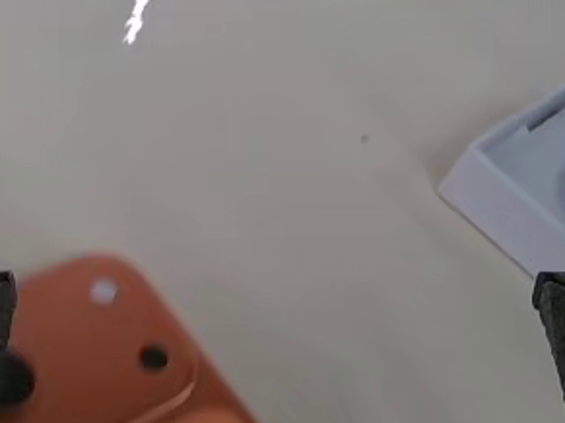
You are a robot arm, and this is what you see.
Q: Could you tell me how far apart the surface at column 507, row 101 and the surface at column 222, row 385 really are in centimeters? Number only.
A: 19.1
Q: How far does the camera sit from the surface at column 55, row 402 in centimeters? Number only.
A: 14.9
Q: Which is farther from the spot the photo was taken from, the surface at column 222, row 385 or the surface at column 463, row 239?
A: surface at column 463, row 239
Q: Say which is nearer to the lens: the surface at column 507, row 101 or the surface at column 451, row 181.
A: surface at column 451, row 181
